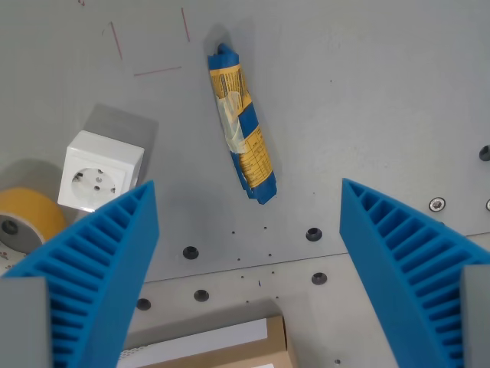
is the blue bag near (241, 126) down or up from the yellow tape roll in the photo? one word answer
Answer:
up
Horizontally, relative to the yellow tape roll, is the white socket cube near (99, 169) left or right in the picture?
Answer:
right
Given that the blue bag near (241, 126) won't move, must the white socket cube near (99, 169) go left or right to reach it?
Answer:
right
